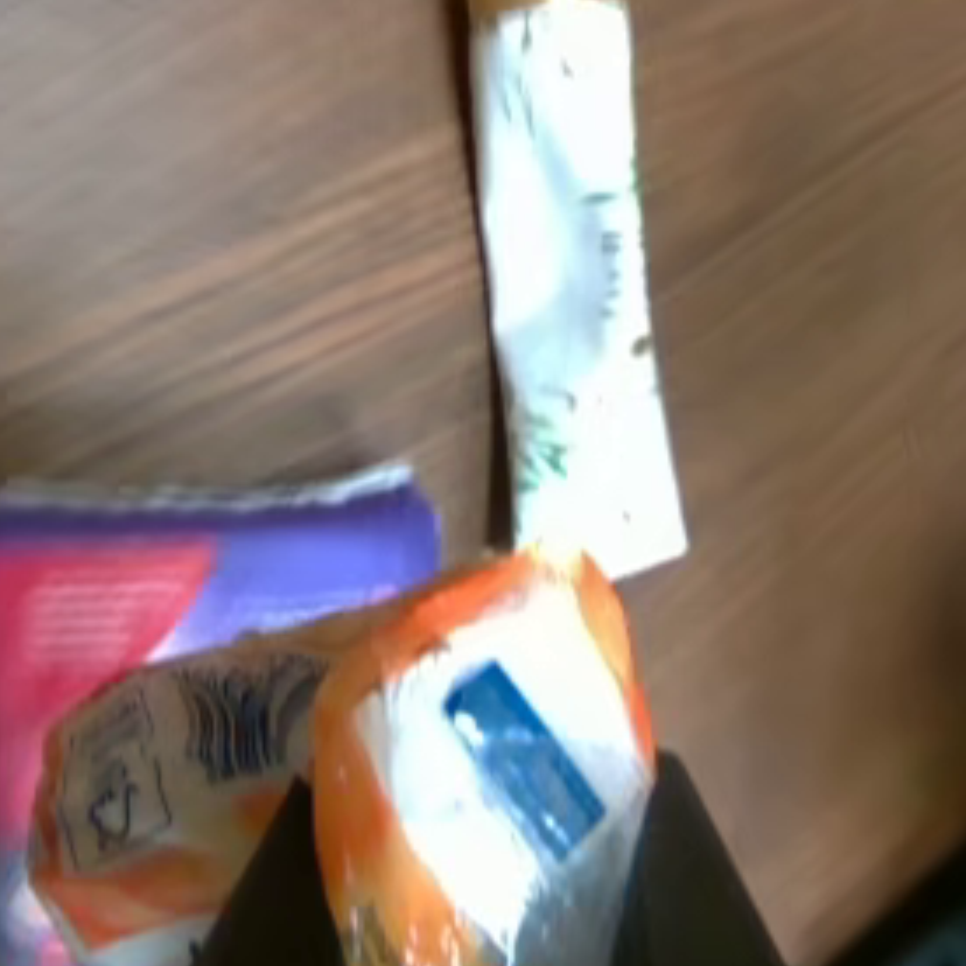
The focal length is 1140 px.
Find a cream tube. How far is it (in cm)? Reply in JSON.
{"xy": [551, 47], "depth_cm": 33.1}
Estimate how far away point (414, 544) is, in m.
0.320
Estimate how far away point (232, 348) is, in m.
0.351
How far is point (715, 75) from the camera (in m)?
0.407
